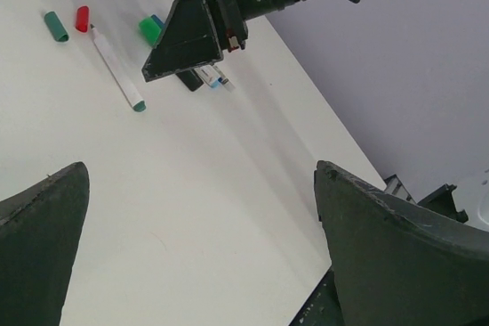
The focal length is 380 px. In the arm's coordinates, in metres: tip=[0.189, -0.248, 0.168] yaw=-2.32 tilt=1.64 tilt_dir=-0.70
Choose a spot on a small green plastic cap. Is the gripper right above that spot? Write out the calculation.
Small green plastic cap: pixel (149, 28)
Spot straight below the gripper: (44, 295)
Error right in the picture ≈ 0.028 m
Error up in the picture ≈ 0.311 m
Picture right, in the arm's axes = (cos(yaw), sin(yaw)) = (cos(-2.32), sin(-2.32)) = (-0.681, -0.732)
Picture up, in the arm's axes = (-sin(yaw), cos(yaw)) = (0.732, -0.681)
Move = error right × picture right + error up × picture up = 0.028 × (-0.681, -0.732) + 0.311 × (0.732, -0.681) = (0.209, -0.232) m
Goal = tip + move = (0.189, -0.248) + (0.209, -0.232) = (0.398, -0.480) m
Length of the move = √(0.209² + (-0.232)²) = 0.312 m
Lined up (within 0.02 m)? 0.312 ≥ 0.02, so no
